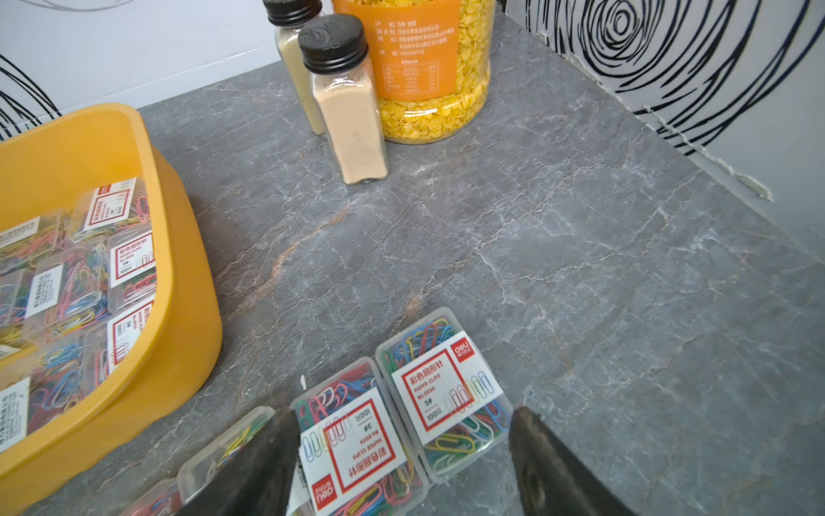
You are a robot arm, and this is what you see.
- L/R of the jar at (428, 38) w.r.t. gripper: Right
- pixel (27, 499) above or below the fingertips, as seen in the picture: Below
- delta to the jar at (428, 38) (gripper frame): Right: 1.5 cm, up: 12.5 cm, forward: 17.8 cm
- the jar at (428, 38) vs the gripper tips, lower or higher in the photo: Higher
